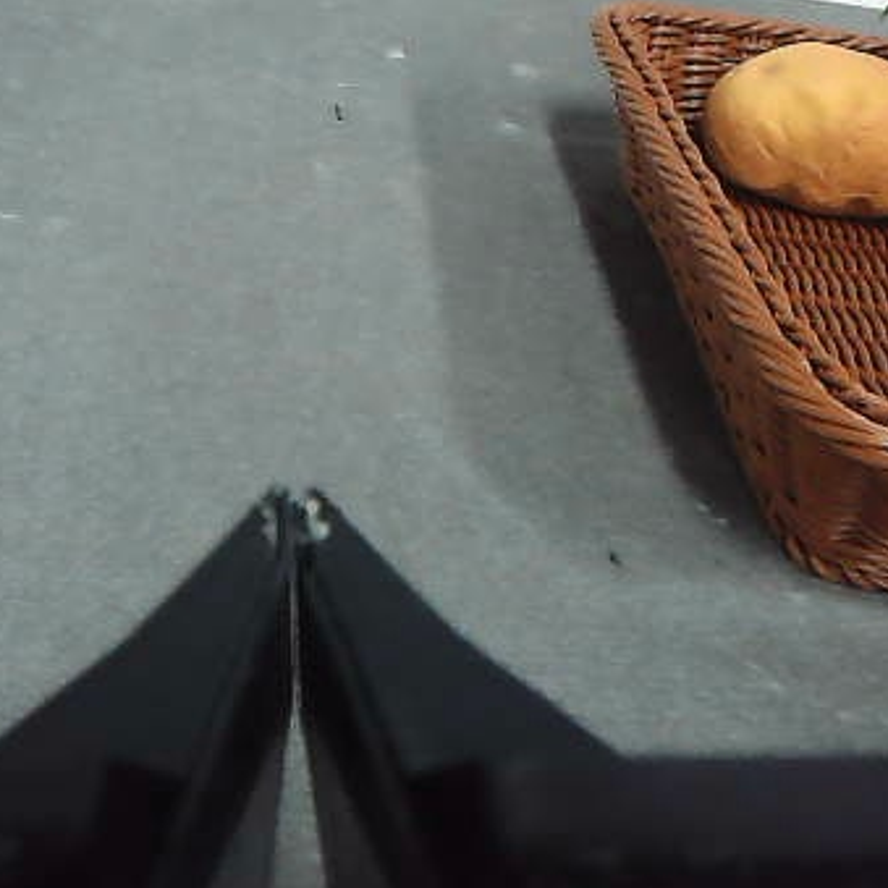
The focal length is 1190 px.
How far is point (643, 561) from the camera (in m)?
0.306
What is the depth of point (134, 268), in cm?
38.3
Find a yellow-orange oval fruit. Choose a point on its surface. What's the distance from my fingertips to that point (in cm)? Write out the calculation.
Where the fingertips would meet: at (293, 530), depth ≈ 13.3 cm
Yellow-orange oval fruit: at (826, 129), depth ≈ 43.0 cm
Forward = object depth - fingertip depth = 43.0 - 13.3 = 29.7 cm
Right of the fingertips ≈ 19.2 cm
Down from the fingertips ≈ -8.5 cm
Straight-line distance = sqrt(forward^2 + right^2 + down^2) = sqrt(29.7^2 + 19.2^2 + (-8.5)^2) = 36.4 cm
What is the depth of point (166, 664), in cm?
9.1
